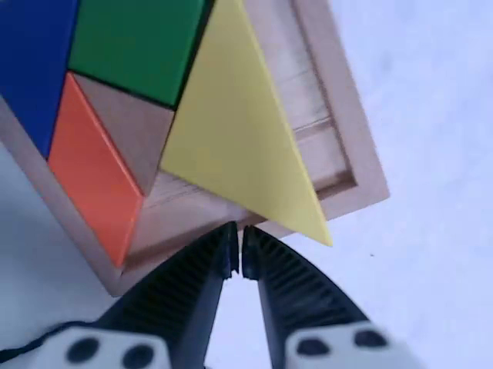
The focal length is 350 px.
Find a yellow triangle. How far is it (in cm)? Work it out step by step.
Pixel: (231, 146)
Edges: (160, 166), (286, 118)
Size in the image = sqrt((286 - 160)**2 + (166 - 118)**2) = 135 px
Real size ~ 4.8 cm
Depth = focal length * real size / size in the image = 350 * 4.8 / 135 = 12.4 cm
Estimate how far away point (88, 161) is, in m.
0.123
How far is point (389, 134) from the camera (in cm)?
12.7
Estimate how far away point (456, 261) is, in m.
0.145
